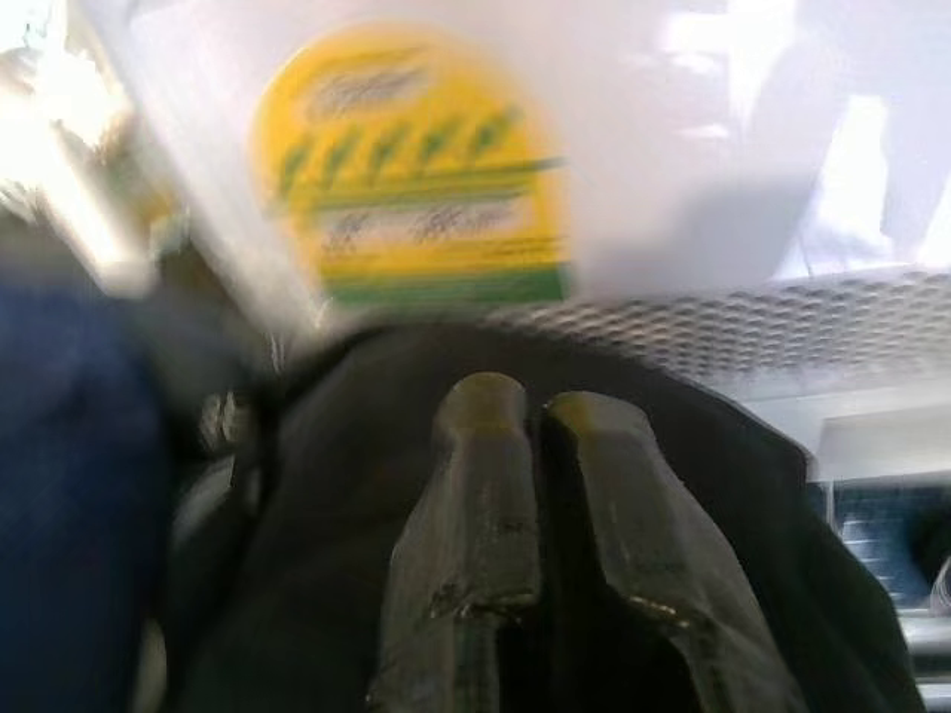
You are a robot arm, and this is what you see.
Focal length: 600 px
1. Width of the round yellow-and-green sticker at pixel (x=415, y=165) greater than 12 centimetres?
no
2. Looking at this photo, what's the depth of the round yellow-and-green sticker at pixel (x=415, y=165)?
14.1 centimetres
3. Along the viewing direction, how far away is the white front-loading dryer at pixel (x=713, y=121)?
12.6 centimetres
